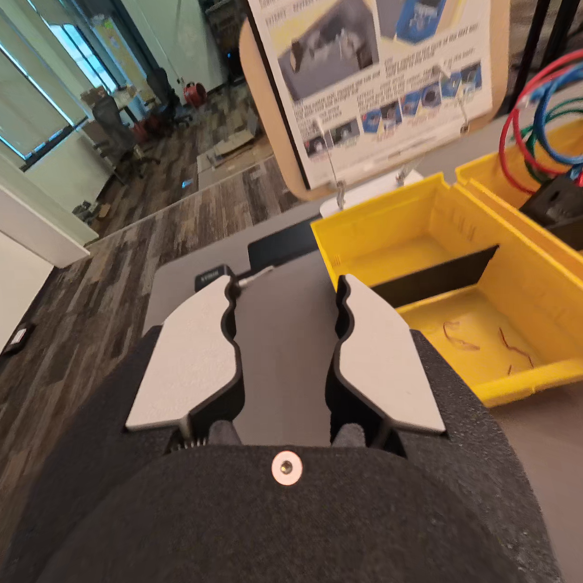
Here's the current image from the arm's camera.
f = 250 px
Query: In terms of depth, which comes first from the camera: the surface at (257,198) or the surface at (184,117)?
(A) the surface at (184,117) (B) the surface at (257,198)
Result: B
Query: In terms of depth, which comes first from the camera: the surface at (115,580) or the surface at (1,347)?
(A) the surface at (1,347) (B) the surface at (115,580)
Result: B
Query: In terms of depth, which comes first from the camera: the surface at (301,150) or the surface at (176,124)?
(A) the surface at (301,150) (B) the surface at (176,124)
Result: A
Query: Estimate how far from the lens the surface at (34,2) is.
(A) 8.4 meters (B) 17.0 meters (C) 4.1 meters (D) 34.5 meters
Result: C
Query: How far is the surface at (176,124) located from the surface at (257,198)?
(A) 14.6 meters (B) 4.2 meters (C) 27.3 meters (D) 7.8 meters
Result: B
